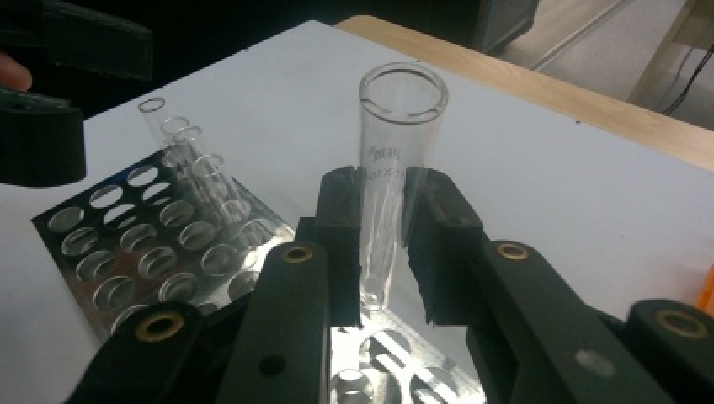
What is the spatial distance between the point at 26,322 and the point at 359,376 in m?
0.244

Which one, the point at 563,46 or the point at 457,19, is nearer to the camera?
the point at 457,19

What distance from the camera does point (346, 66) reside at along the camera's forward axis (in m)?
0.456

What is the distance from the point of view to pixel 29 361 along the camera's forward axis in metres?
0.228

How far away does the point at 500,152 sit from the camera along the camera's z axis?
0.340 metres

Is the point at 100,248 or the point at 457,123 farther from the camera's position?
the point at 457,123

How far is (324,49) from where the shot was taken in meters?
0.488

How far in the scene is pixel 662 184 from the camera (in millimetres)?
305

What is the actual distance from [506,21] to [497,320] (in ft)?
6.181

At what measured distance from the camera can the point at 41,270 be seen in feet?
0.890

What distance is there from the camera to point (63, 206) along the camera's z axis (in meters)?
0.215

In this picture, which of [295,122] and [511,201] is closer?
[511,201]

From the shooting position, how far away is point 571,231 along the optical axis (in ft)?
0.910

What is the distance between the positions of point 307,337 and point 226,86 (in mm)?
441

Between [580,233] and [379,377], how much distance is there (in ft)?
0.697

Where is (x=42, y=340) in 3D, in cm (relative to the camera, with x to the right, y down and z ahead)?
(-20.3, 8.9, 23.5)

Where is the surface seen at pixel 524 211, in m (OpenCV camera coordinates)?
(0.135, 0.007, 0.292)

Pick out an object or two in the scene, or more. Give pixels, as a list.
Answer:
- glass tube [388,191]
